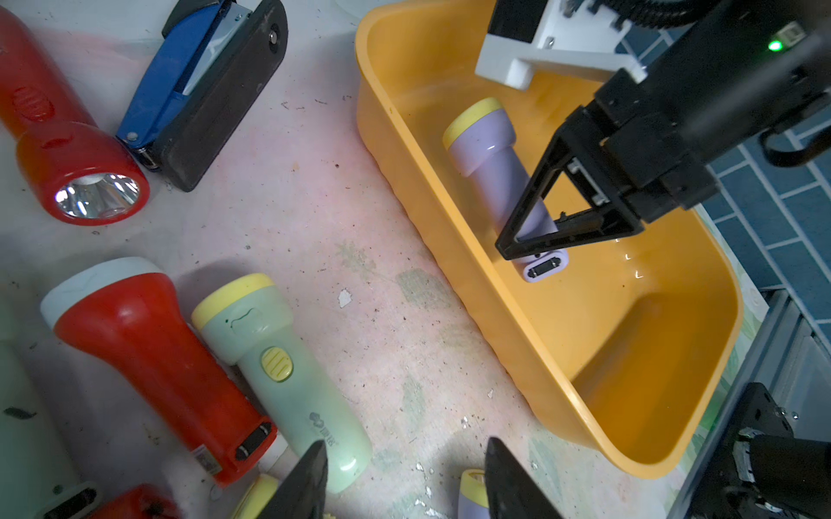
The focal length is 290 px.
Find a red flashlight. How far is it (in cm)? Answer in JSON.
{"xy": [158, 359], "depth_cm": 14.2}
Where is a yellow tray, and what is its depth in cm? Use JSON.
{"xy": [372, 112], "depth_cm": 19.8}
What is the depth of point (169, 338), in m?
0.15
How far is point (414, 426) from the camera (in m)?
0.21
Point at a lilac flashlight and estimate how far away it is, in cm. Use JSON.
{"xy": [491, 158], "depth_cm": 20.3}
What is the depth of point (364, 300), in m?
0.22
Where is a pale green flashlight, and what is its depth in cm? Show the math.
Pixel: (287, 382)
Edges: (220, 288), (365, 469)
Apparent span = √((365 - 220)² + (469 - 288)²) = 232 px
Real span ≈ 12.1 cm
Depth = focal length × real span / apparent span = 290 × 12.1 / 232 = 15.1 cm
